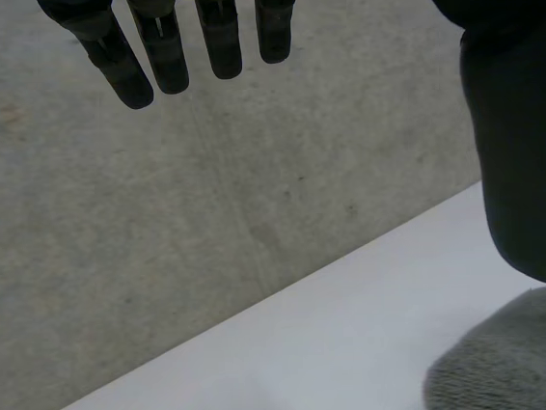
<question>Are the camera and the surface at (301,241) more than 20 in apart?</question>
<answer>Yes.</answer>
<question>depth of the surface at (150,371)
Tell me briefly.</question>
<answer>Roughly 21.8 in from the viewpoint.</answer>
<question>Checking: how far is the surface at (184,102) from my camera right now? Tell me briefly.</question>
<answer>Approximately 24.2 in.</answer>
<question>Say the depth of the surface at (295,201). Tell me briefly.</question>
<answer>Somewhere near 26.9 in.</answer>
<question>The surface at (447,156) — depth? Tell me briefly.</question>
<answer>32.0 in or so.</answer>
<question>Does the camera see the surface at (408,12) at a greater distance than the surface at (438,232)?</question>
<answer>Yes.</answer>
